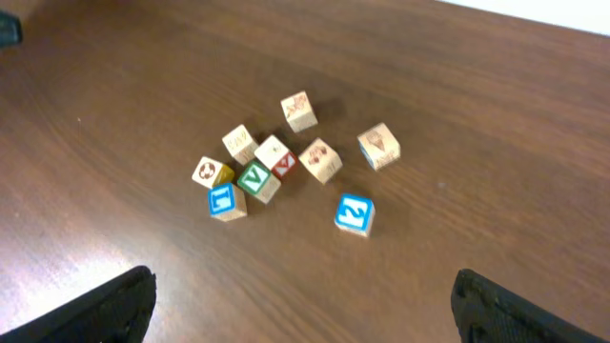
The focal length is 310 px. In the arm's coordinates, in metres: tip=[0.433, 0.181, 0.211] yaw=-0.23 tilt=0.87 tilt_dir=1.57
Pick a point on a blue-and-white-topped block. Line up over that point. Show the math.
Blue-and-white-topped block: at (355, 215)
Spot straight below the gripper: (363, 297)
Offset right in the picture ≈ -0.001 m
Offset up in the picture ≈ 0.070 m
Picture right, in the arm's axes = (cos(yaw), sin(yaw)) = (cos(-0.23), sin(-0.23)) = (0.974, -0.228)
Picture up, in the arm's axes = (-sin(yaw), cos(yaw)) = (0.228, 0.974)
Move = offset right · picture right + offset up · picture up = -0.001 · (0.974, -0.228) + 0.070 · (0.228, 0.974) = (0.015, 0.068) m
Goal = tip + move = (0.433, 0.181) + (0.015, 0.068) = (0.448, 0.249) m
Length of the move = √(0.015² + 0.068²) = 0.070 m
Lined up to begin with (within 0.02 m)? 0.070 ≥ 0.02, so no
